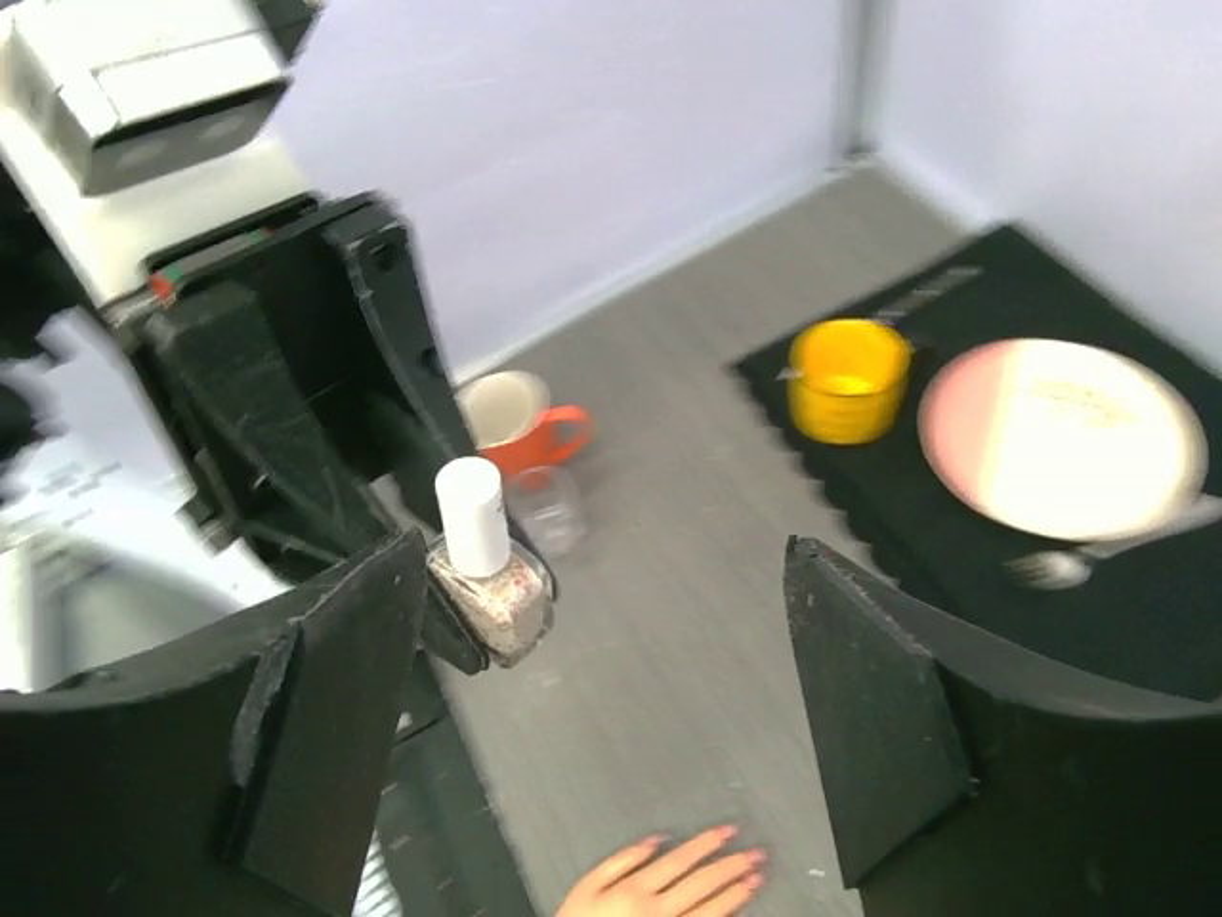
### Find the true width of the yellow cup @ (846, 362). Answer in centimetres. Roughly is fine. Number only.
10

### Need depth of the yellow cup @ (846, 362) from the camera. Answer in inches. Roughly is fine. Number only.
28

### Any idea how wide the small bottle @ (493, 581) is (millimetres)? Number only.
24

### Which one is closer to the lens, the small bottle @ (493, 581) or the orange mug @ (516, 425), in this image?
small bottle

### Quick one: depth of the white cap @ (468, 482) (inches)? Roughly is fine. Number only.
7

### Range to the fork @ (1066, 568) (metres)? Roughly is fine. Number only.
0.60

